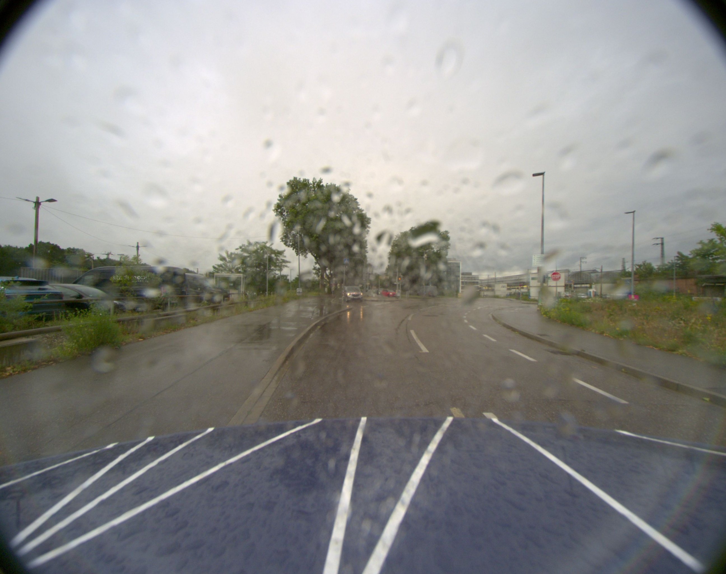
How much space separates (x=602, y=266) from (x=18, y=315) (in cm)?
7746

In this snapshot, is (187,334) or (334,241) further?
(334,241)

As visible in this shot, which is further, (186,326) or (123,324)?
(186,326)

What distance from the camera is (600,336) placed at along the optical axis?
322 inches

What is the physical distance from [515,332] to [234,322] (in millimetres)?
10961

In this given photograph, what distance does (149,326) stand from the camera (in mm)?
7141

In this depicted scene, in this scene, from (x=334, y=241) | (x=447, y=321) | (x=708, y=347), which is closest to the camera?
(x=708, y=347)

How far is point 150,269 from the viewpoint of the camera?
41.5 feet

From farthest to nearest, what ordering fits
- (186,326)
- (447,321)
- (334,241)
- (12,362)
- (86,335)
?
1. (334,241)
2. (447,321)
3. (186,326)
4. (86,335)
5. (12,362)

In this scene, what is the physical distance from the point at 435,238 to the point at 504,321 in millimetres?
65011

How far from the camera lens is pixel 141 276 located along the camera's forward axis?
10.4m

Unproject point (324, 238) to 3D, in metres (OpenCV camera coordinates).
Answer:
(-7.27, -9.18, 45.91)

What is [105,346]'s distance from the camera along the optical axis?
547 centimetres

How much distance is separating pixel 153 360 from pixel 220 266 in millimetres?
22610

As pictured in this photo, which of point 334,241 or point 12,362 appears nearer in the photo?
point 12,362

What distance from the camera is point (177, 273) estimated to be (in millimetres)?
13603

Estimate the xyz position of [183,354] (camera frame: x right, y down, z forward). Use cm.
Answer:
(-409, 146, 578)

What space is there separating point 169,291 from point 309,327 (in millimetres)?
8619

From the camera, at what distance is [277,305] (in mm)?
18905

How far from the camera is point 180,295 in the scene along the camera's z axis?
13.8 metres

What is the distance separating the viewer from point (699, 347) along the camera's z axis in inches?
239

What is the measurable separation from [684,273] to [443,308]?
5536cm

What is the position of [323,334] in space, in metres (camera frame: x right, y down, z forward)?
(-1.43, 1.55, 8.85)
